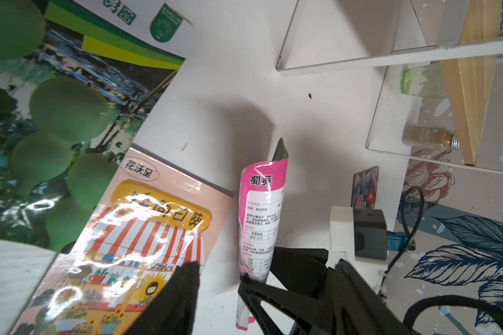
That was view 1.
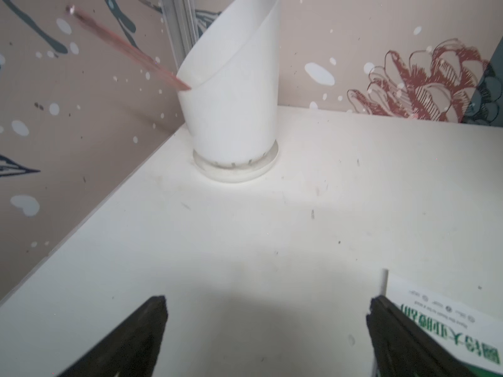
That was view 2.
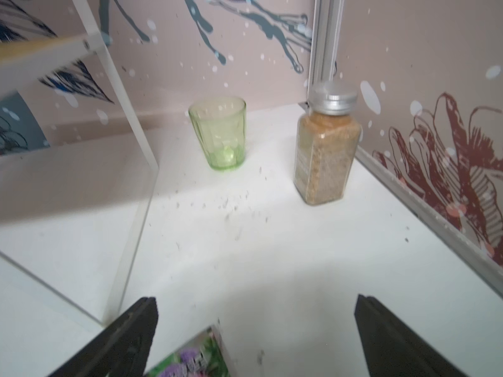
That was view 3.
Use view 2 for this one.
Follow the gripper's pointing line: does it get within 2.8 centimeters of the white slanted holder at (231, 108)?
No.
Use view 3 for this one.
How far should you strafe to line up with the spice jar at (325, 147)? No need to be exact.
The lateral offset of the spice jar at (325, 147) from the gripper fingertips is 7 centimeters to the right.
